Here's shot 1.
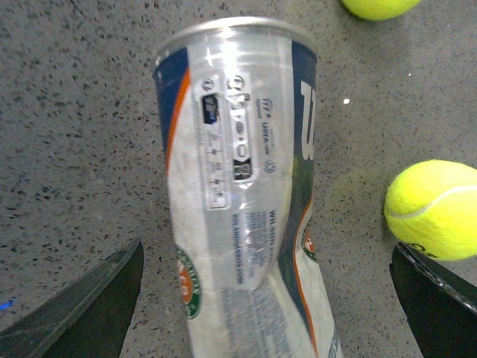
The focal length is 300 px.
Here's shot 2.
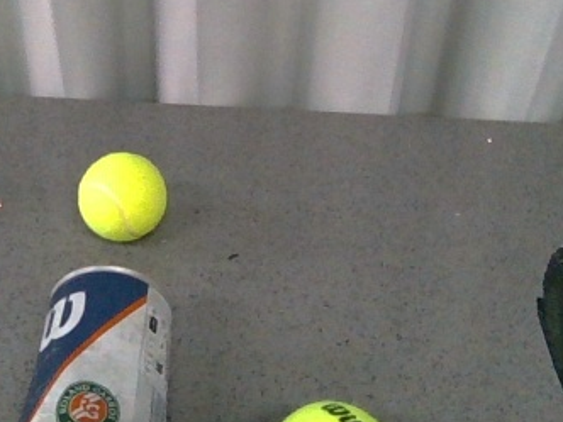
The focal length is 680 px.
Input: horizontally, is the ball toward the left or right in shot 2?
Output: left
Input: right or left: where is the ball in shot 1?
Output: right
